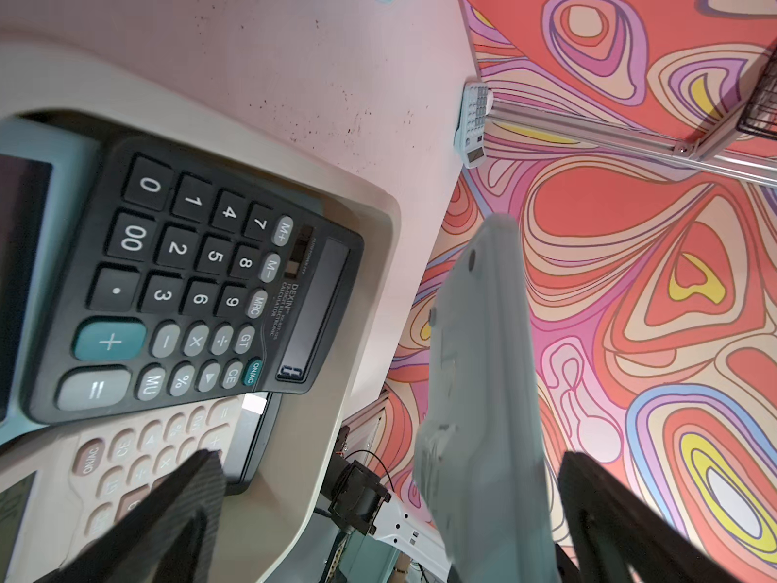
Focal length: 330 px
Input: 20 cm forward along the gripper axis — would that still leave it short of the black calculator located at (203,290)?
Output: no
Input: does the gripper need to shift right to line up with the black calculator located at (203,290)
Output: no
